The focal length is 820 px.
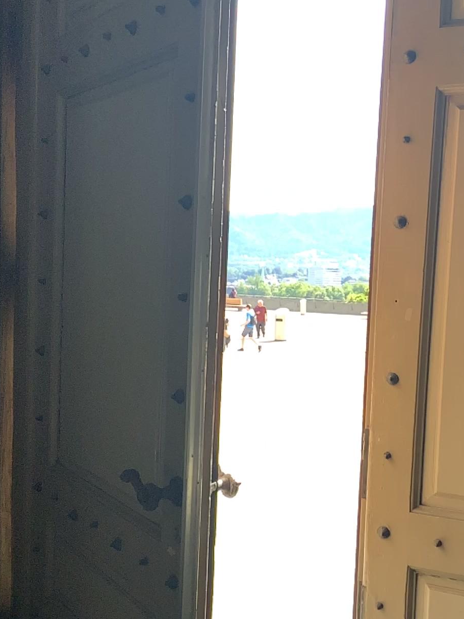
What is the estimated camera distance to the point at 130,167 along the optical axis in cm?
252

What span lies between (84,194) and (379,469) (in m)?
1.37

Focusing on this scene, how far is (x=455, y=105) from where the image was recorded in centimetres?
258

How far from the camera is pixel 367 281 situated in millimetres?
2708

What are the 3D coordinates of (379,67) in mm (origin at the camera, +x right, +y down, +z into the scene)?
(481, -790, 2673)

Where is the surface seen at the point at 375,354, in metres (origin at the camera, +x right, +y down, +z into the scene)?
(0.48, 0.15, 2.69)

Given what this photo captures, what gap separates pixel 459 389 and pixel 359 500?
50cm

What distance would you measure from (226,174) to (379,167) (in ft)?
2.47

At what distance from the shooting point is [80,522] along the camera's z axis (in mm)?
2865

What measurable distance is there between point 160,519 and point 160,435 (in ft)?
0.78

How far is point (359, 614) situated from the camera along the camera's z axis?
2.74 metres

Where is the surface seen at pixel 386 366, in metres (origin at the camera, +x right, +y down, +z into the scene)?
(0.51, 0.19, 2.68)

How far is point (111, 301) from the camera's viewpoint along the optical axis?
2664 mm

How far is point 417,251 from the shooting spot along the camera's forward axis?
2.65m

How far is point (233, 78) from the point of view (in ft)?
6.94

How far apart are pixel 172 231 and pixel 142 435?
0.63m

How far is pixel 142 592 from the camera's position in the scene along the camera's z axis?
2.42 metres

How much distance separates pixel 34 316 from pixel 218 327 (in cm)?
123
